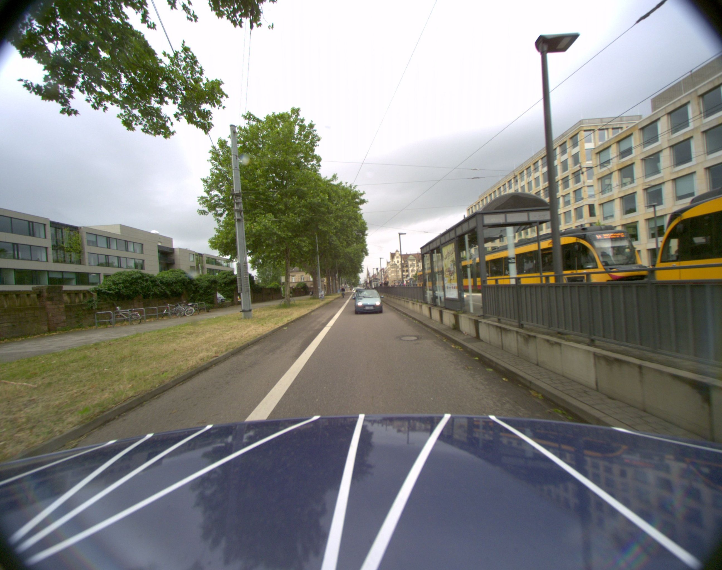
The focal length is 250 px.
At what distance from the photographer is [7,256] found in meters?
38.6

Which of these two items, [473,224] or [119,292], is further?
[119,292]

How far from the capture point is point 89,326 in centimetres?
1426

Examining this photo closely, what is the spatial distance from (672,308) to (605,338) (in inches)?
29.9

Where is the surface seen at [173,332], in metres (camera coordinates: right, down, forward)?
(-8.40, 1.99, 11.28)

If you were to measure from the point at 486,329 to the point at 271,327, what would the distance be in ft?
27.4

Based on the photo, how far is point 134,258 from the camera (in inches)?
2252

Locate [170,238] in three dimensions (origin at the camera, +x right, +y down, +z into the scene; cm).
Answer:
(-5660, -1458, 7486)

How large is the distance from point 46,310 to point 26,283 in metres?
48.6

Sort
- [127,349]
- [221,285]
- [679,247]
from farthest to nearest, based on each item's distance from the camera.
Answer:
[221,285] → [679,247] → [127,349]

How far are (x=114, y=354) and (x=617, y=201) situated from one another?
2035 inches

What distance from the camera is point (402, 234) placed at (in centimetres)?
1784

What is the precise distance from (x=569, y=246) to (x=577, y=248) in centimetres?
50

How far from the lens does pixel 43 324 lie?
12.2 m

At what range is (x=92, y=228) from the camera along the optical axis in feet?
158

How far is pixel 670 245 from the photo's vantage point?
9035 millimetres

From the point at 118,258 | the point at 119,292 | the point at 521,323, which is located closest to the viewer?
the point at 521,323

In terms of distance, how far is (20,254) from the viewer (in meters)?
38.9

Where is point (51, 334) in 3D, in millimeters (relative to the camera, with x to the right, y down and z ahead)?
(-15190, 2305, 12397)

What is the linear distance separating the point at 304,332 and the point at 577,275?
13.5 metres

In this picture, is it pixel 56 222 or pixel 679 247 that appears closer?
pixel 679 247

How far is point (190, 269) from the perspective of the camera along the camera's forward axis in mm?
75547

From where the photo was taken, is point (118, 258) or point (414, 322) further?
point (118, 258)
